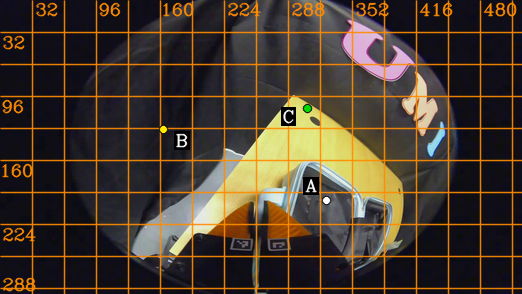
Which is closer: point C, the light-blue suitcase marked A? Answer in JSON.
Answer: {"value": "light-blue suitcase marked A"}
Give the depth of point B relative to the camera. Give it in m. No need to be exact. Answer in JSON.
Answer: {"value_m": 0.38}
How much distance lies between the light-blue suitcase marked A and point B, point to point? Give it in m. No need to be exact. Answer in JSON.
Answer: {"value_m": 0.56}
